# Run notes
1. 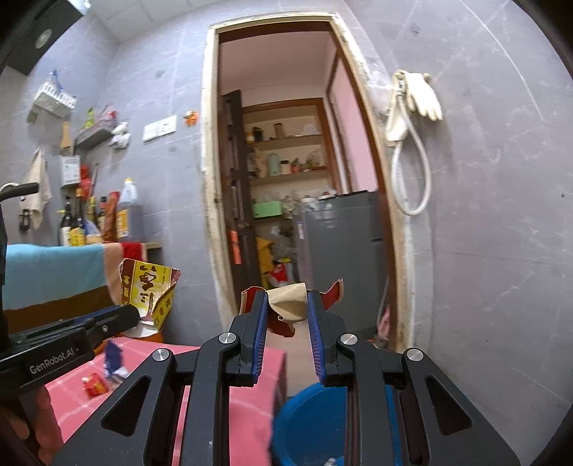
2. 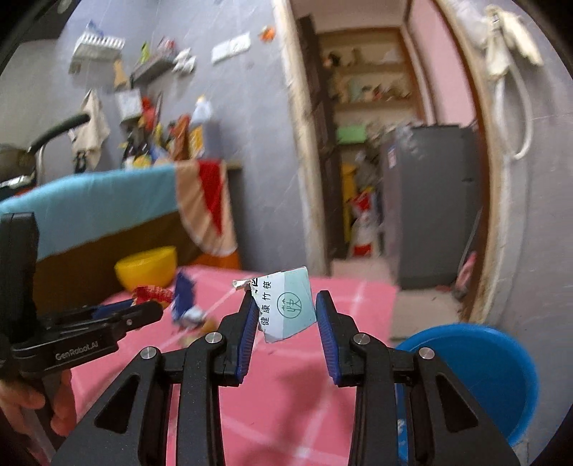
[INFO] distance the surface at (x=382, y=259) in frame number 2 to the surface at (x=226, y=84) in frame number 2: 1462 millimetres.
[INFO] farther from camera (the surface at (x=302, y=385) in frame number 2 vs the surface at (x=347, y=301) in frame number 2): The surface at (x=347, y=301) in frame number 2.
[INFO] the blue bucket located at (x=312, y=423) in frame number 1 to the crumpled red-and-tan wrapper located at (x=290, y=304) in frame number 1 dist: 381 millimetres.
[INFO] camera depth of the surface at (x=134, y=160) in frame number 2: 661 millimetres.
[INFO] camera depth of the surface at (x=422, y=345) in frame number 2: 282 millimetres.
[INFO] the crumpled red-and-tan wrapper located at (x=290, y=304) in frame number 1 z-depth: 117 millimetres.
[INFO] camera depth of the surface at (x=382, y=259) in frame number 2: 1505 millimetres.
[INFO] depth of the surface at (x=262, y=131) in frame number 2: 698 millimetres.
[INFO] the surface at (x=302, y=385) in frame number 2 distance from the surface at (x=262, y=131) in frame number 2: 738 millimetres.
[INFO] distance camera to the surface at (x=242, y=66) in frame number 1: 1543 millimetres.
